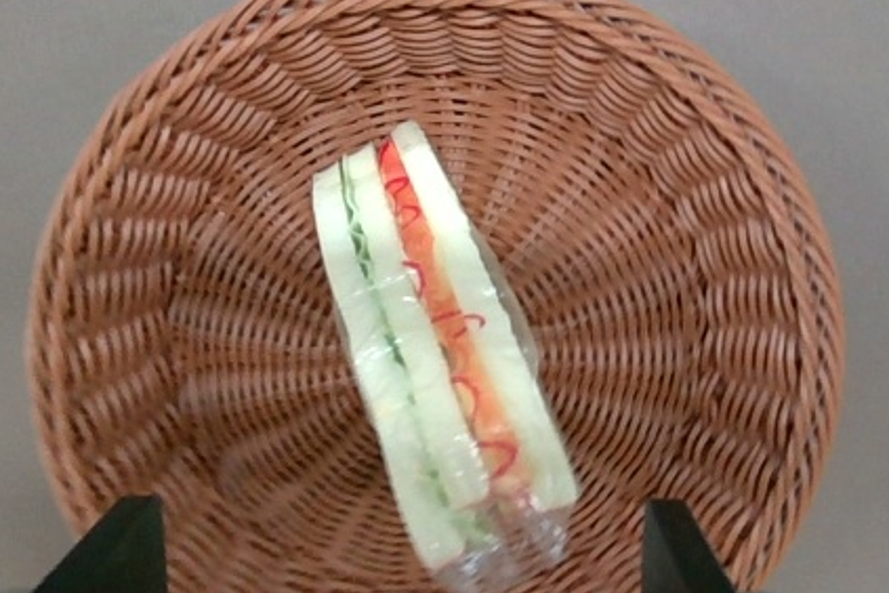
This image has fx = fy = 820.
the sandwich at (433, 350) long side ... 149 mm
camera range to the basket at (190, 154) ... 298 mm
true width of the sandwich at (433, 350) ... 55 mm
